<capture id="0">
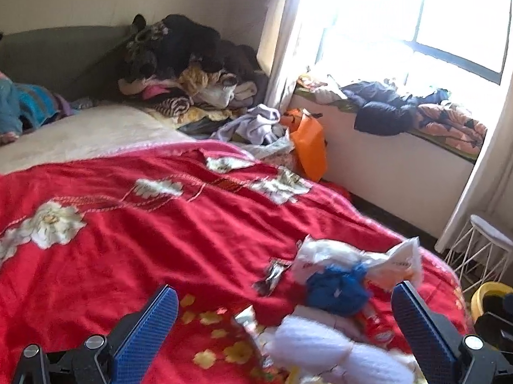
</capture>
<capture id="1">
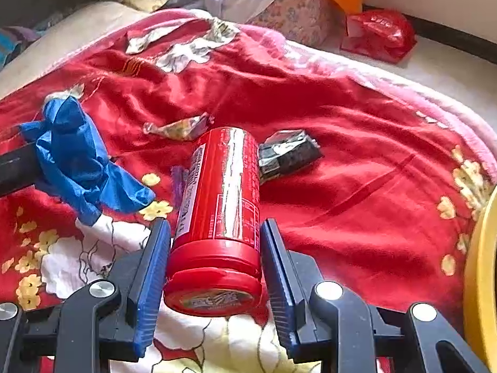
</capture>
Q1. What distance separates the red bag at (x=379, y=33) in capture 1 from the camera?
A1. I'd say 122.9 centimetres.

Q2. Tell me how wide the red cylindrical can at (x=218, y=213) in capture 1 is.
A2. About 3.2 centimetres across.

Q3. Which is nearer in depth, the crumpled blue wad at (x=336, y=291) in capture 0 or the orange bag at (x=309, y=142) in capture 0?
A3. Pretty sure it's the crumpled blue wad.

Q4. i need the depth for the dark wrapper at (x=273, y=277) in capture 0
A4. It's about 30.7 centimetres away.

